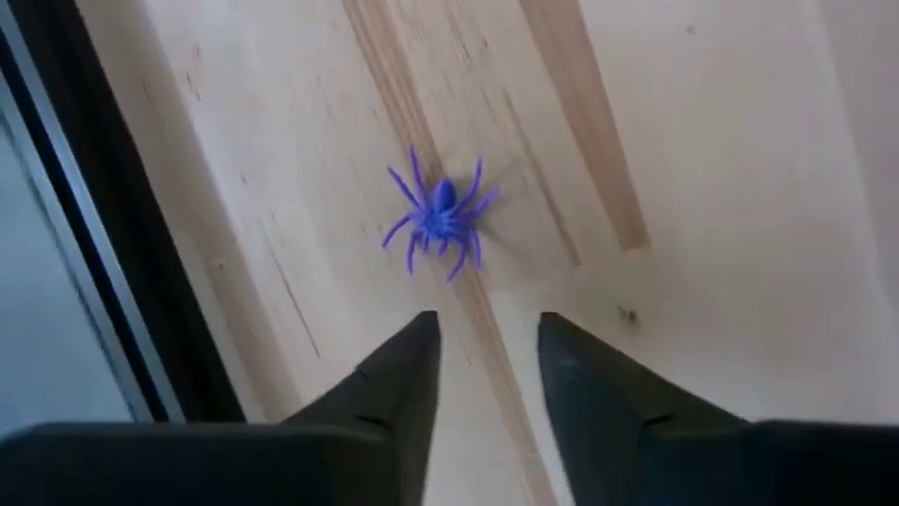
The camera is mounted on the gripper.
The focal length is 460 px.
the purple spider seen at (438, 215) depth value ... 4.6 in
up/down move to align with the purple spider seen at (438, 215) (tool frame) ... up 1.0 in
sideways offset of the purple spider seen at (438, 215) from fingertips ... left 0.5 in
